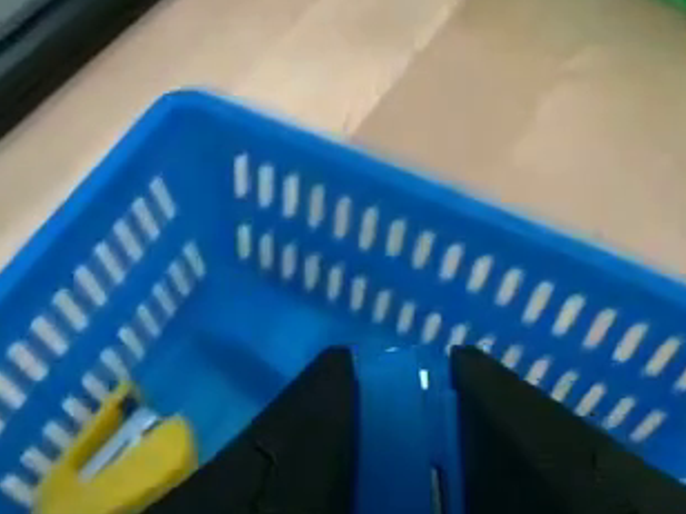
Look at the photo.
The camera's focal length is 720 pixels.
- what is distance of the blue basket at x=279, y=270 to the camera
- 7.8 in
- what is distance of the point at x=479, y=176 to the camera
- 9.0 in
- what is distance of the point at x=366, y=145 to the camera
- 9.3 in
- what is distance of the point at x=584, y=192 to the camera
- 8.9 in
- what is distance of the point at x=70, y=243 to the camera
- 6.0 in
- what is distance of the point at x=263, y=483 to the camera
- 2.5 in
